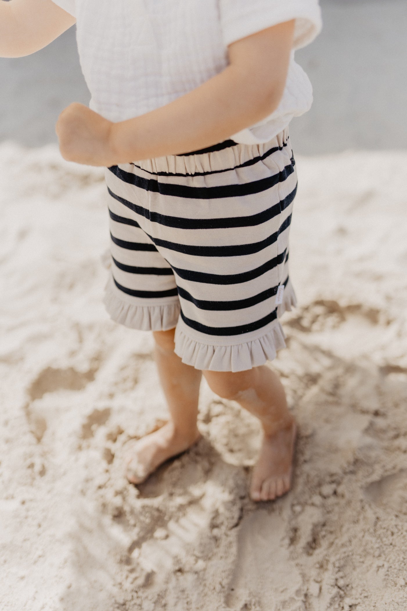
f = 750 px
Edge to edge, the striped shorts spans 10.2in.
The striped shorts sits 34.2in from the camera.
